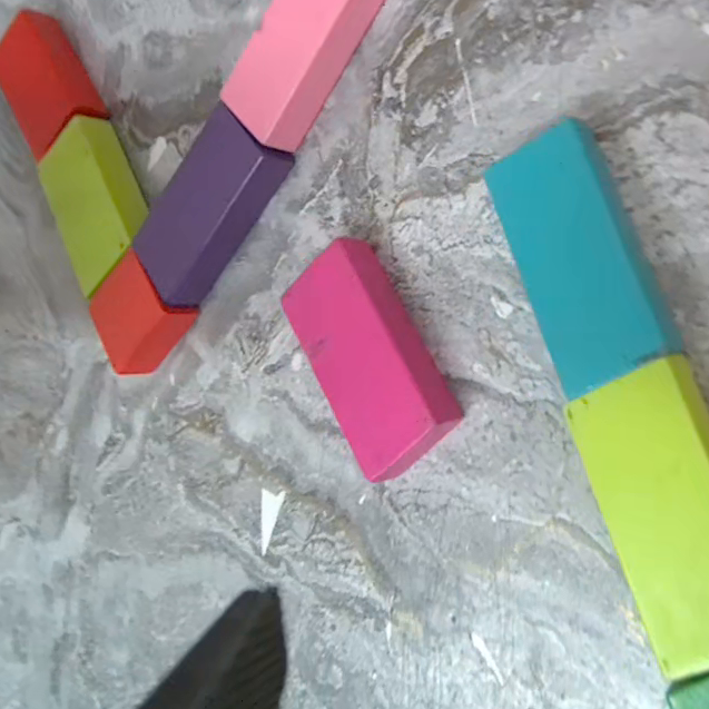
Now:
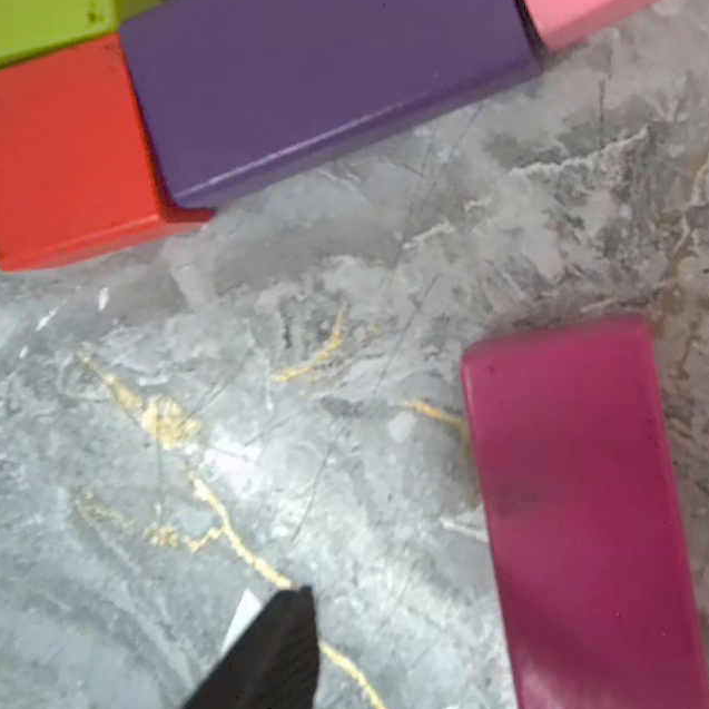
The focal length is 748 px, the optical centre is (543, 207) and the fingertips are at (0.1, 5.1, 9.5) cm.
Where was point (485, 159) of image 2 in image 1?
[288, 215]
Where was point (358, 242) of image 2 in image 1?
[254, 285]
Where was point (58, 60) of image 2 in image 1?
[115, 273]
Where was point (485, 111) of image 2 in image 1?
[281, 194]
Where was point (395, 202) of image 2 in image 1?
[262, 257]
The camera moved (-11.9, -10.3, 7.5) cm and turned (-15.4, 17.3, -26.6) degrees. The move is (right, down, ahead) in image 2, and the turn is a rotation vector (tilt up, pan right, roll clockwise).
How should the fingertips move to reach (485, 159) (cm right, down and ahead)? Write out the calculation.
Same point in image 1: (288, 215)
Lens distortion: small
Without the rotation = (288, 215) rotated by (15.4, -17.3, 26.6) degrees = (62, -207)
Disparity in x = 62 - 485 = -423 px
Pixels from centre = 62 - 543 = -481 px
Depth = (focal length * move right - pixels from centre * move ahead) / disparity = (748 * (-11.9) - (-481) * 7.5) / (-423) = (-8901.2 - (-3607.5)) / (-423) = -5293.7 / (-423) = 12.5 cm
Right of the camera = (x - centre x) * depth / focal length = (485 - 543) * 12.5 / 748 = -1.0 cm
Down from the camera = (y - centre y) * depth / focal length = (159 - 207) * 12.5 / 748 = -0.8 cm
Offset = (right, down, depth) - fingertips = (-1.0, -0.8, 12.5) - (0.1, 5.1, 9.5) = (-1.1, -5.9, 3.0) cm
Between the fingers? no
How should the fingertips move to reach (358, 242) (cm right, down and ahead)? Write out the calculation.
Same point in image 1: (254, 285)
Lens distortion: small
Without the rotation = (254, 285) rotated by (15.4, -17.3, 26.6) degrees = (-14, -148)
Disparity in y = -148 - 242 = -390 px
Pixels from centre = -148 - 207 = -355 px
Depth = (focal length * move down - pixels from centre * move ahead) / disparity = (748 * (-10.3) - (-355) * 7.5) / (-390) = (-7704.4 - (-2662.5)) / (-390) = -5041.9 / (-390) = 12.9 cm
Right of the camera = (x - centre x) * depth / focal length = (358 - 543) * 12.9 / 748 = -3.2 cm
Down from the camera = (y - centre y) * depth / focal length = (242 - 207) * 12.9 / 748 = 0.6 cm
Offset = (right, down, depth) - fingertips = (-3.2, 0.6, 12.9) - (0.1, 5.1, 9.5) = (-3.3, -4.5, 3.4) cm
Between the fingers? no
